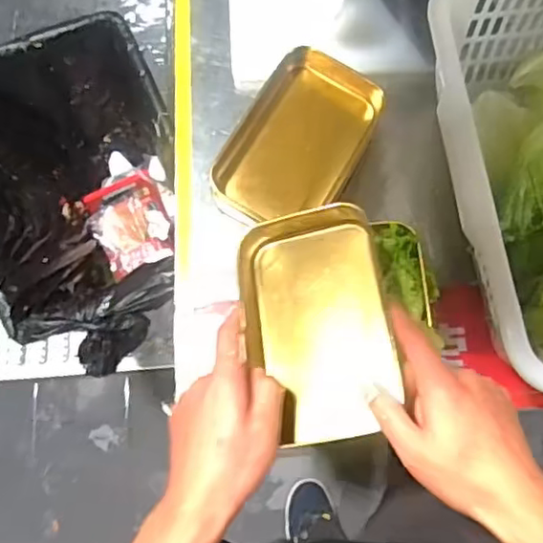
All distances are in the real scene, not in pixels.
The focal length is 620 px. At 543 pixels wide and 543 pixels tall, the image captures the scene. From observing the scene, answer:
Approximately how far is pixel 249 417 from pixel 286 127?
30.5 cm

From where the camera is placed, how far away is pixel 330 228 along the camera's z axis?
1.653 ft

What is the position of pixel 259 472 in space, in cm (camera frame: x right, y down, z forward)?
(-0.7, 13.1, 41.5)

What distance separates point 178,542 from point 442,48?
1.481ft

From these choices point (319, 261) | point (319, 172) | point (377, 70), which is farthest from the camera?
point (377, 70)

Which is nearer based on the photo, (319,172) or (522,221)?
(522,221)

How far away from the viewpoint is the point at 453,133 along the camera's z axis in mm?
523

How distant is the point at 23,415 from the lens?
143.6 cm

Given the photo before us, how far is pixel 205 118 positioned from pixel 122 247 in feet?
2.017

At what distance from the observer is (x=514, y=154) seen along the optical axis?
0.544 m

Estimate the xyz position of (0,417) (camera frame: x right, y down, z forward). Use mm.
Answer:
(-603, 323, 1446)

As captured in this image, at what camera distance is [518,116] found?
1.845ft

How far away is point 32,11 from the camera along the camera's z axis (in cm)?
178.7

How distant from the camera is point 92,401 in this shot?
1.433 metres

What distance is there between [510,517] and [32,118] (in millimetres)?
1045

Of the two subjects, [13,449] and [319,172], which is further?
[13,449]

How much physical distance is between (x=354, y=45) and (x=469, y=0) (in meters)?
0.158

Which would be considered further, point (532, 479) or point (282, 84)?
point (282, 84)

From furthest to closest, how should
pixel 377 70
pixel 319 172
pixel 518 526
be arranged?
1. pixel 377 70
2. pixel 319 172
3. pixel 518 526

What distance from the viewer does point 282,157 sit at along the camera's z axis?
0.603m

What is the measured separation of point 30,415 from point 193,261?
0.961 metres

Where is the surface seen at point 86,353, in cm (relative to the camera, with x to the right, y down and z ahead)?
(-26.0, 11.4, 90.1)

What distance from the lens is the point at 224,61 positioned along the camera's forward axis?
0.735m
